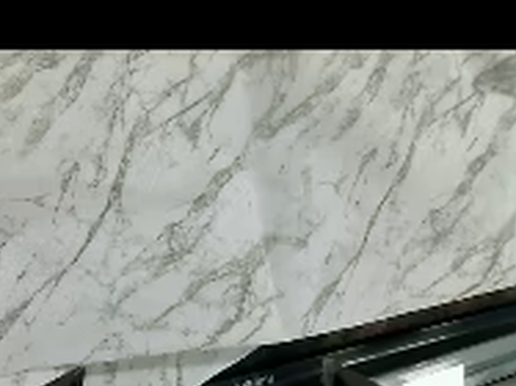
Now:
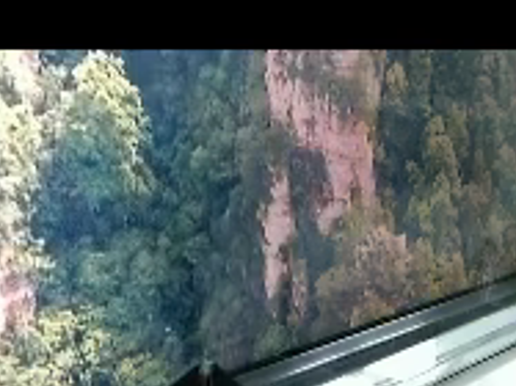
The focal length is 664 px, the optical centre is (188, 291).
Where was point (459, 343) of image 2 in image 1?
[501, 353]
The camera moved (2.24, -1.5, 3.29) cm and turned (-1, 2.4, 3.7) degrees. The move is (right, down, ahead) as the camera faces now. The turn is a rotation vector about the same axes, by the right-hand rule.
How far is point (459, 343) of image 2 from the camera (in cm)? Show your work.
Match in image 1: (501, 353)
Lens distortion: small
With the camera's turn undone = (501, 353) rotated by (1, -2.4, -3.7) degrees = (470, 321)
Disparity in y = 321 - 343 = -22 px
Pixels from centre = 321 - 291 = 30 px
Depth = (focal length × move down - pixels from centre × move ahead) / disparity = (664 × (-1.5) - 30 × 3.29) / (-22) = (-996 - 98.7) / (-22) = -1094.7 / (-22) = 49.8 cm
